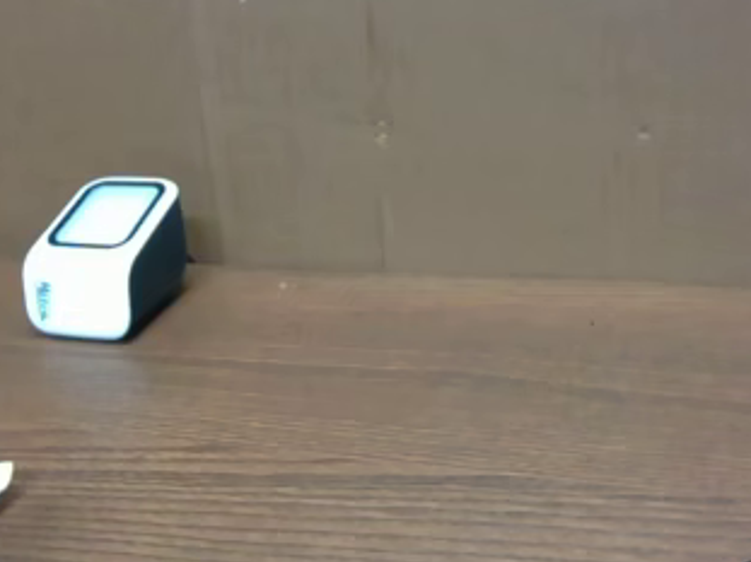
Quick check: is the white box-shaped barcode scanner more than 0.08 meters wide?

Yes

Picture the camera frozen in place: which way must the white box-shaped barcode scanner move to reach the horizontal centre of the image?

Right

